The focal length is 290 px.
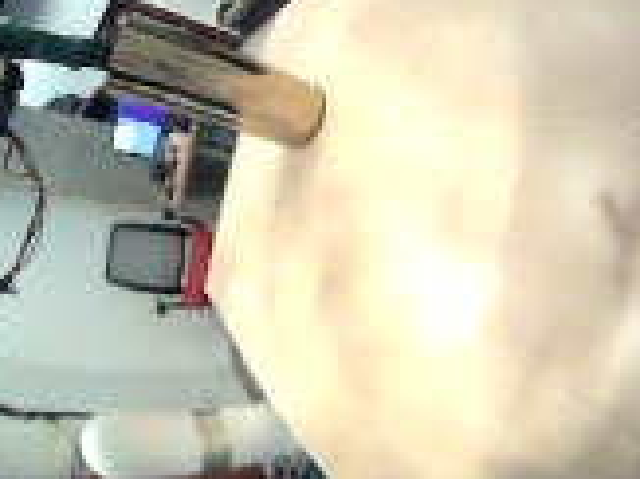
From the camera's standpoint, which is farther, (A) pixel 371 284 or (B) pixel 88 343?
(B) pixel 88 343

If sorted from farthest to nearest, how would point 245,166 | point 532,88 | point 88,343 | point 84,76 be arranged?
1. point 84,76
2. point 88,343
3. point 245,166
4. point 532,88

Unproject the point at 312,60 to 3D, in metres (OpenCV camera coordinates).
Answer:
(-0.016, -0.298, 0.439)

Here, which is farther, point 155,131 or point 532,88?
point 155,131

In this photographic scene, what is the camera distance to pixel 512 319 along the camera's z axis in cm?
17.5

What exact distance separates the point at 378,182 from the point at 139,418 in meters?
0.45

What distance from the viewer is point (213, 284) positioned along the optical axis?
27.33 inches

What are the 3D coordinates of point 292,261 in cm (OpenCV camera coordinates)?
(-3.8, 3.0, 40.9)

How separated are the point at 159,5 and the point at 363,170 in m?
4.04

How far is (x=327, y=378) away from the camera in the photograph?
32.2cm

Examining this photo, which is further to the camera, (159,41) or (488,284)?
(159,41)

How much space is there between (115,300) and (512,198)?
8.112 feet

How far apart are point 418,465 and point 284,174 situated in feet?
1.36

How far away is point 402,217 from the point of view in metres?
0.26

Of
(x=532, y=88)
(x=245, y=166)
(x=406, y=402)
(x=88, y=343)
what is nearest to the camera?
(x=532, y=88)

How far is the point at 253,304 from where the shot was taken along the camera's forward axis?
499mm

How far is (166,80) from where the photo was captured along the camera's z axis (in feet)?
0.92

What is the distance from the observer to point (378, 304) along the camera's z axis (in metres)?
0.28

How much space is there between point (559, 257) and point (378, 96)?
24.6 centimetres

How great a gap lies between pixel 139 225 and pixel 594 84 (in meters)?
2.10

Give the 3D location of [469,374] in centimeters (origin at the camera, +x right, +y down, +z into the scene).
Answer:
(10.8, 10.3, 19.4)

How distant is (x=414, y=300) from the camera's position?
0.24m

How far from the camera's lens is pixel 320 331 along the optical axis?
343 millimetres
